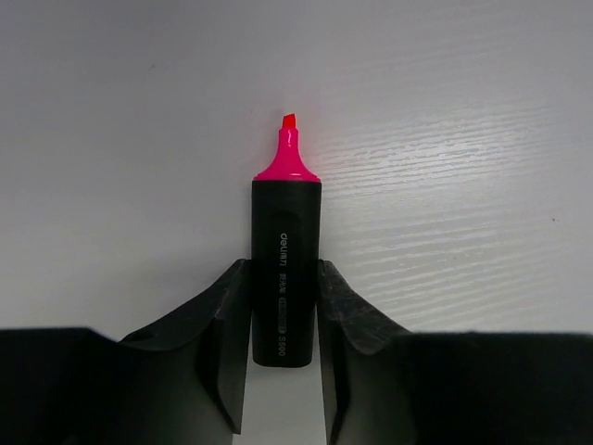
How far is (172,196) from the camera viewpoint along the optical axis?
15.3 centimetres

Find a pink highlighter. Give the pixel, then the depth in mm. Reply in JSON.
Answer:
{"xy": [285, 213], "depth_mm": 138}

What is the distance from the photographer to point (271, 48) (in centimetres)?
15.3

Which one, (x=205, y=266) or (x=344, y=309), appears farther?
(x=205, y=266)

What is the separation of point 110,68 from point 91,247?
0.254 feet

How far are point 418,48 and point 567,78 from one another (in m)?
0.064

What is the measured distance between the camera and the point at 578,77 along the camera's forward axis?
0.151 metres

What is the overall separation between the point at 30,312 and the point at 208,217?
8.7cm

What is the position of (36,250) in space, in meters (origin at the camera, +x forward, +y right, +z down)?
(0.153, -0.112, 0.010)

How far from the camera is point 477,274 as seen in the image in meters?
0.151

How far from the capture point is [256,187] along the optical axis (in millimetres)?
143

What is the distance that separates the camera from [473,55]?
152mm

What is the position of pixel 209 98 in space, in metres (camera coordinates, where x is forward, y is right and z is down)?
(0.153, -0.038, -0.055)

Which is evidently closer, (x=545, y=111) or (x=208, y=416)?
(x=208, y=416)

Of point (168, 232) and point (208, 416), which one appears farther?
point (168, 232)

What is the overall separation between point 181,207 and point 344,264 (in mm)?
73

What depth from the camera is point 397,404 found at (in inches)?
1.19

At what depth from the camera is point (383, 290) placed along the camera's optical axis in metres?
0.151
